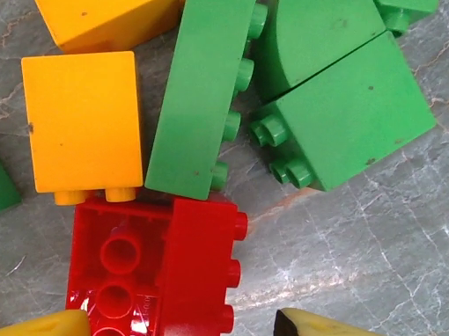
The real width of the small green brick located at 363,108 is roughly 3 centimetres.
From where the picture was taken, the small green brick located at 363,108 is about 10 centimetres away.
